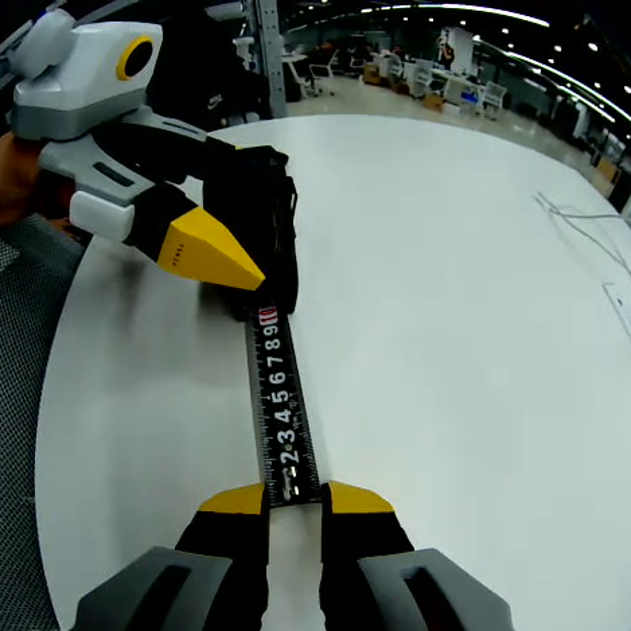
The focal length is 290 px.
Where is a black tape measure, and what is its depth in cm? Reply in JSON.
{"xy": [291, 480], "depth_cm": 10.8}
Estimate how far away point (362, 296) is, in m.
0.172
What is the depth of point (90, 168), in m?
0.091
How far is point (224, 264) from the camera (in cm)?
12.6
